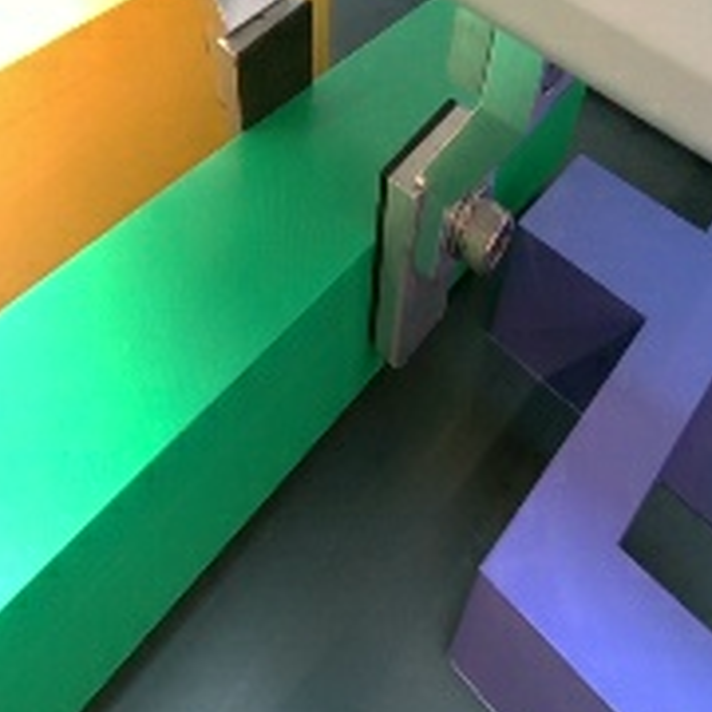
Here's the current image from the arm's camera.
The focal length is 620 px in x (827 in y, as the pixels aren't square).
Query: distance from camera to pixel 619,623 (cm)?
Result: 10.2 cm
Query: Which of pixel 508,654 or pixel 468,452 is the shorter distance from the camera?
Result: pixel 508,654
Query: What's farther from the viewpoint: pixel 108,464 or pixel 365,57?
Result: pixel 365,57
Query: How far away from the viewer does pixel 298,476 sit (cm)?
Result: 14.7 cm
